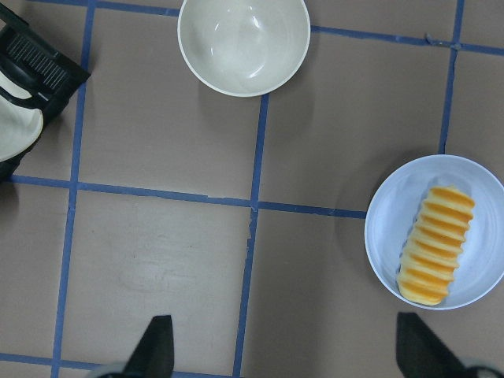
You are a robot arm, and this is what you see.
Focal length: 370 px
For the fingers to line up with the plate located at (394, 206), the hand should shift 6.8 inches to the right.
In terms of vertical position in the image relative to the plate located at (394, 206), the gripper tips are further down.
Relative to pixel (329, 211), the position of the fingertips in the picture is lower.
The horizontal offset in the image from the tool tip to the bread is 8.1 inches to the right.
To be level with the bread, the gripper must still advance 11.2 inches.
